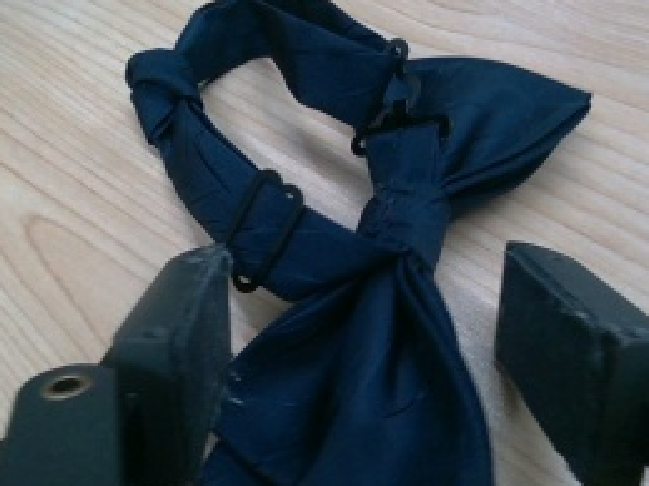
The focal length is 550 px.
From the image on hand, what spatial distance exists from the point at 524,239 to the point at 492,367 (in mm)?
32

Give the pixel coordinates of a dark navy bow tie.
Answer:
[357, 372]

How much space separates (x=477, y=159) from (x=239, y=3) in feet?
0.261

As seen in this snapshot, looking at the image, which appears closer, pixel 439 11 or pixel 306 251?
pixel 306 251

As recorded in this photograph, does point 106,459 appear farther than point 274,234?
No

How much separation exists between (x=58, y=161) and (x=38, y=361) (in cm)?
5.8

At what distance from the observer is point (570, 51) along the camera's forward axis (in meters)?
0.149

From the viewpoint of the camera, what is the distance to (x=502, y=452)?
96 mm

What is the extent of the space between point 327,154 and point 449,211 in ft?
0.155

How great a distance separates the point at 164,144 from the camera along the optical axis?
13.6 centimetres

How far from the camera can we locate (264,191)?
8.9 centimetres

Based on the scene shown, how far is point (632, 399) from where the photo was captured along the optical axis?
6.6 centimetres

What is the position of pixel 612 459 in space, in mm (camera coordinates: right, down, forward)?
(37, 28, 68)

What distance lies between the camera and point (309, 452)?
8.0cm

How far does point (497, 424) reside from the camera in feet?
0.323

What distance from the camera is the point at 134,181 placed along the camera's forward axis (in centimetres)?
13.9

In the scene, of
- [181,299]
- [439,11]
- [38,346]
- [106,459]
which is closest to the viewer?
[106,459]

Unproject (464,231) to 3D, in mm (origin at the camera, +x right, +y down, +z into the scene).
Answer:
(31, -2, 121)
